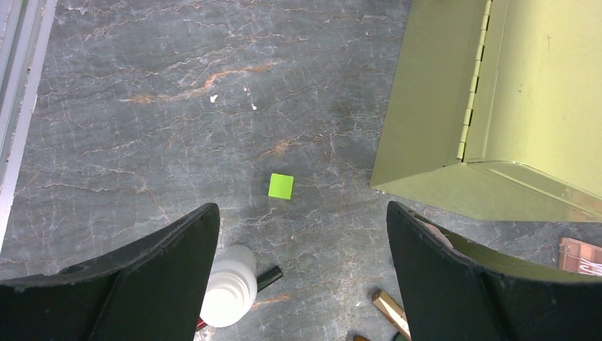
Measuring distance in pixels from the image's bottom edge, which of the white bottle at (x=231, y=293) or the small green cube at (x=281, y=181) is farther?
Answer:
the small green cube
A robot ignoring depth compares the image sizes of the small green cube at (x=281, y=181) and the white bottle at (x=231, y=293). Would it underestimate or overestimate the true size of the small green cube at (x=281, y=181) relative to the white bottle at (x=231, y=293)?
Answer:
underestimate
A robot ignoring depth compares the image sizes of the white bottle at (x=231, y=293) and the small green cube at (x=281, y=181). Would it underestimate or overestimate the true size of the small green cube at (x=281, y=181) relative to the white bottle at (x=231, y=293)?
Answer:
underestimate
